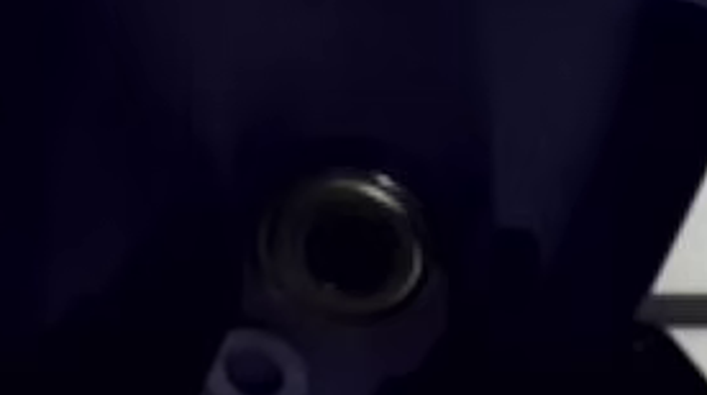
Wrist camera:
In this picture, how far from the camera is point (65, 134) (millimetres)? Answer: About 190 mm
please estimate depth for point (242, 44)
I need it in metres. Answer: About 0.177 m
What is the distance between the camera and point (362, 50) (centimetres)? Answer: About 17.4 cm
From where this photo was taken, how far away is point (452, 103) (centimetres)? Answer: About 17.6 cm
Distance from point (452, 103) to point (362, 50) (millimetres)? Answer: About 19 mm
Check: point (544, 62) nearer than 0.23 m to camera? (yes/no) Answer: Yes
